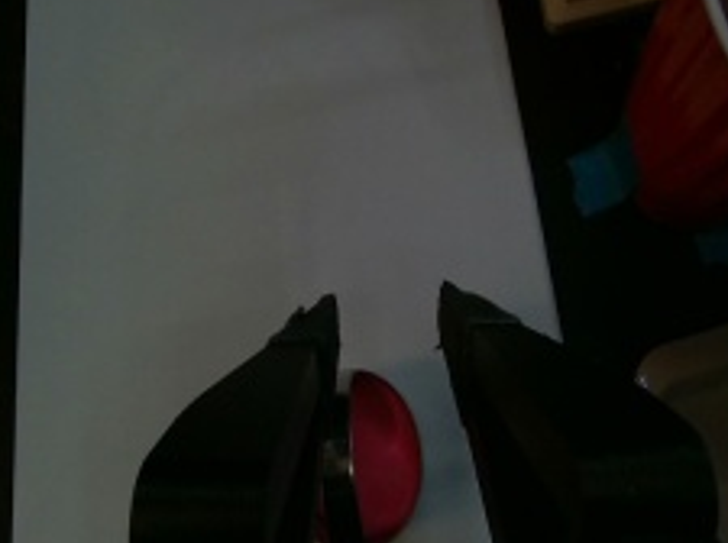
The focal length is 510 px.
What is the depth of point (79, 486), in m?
0.229
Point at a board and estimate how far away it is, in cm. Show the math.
Location: (241, 202)
Edge pixels: (19, 252), (546, 267)
Span in the image = sqrt((546 - 19)^2 + (267 - 252)^2) = 527 px
Physical span: about 25.6 cm
Distance = focal length * physical span / span in the image = 510 * 25.6 / 527 = 24.8 cm
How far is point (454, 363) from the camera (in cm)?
13.2
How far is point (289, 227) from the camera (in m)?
0.239
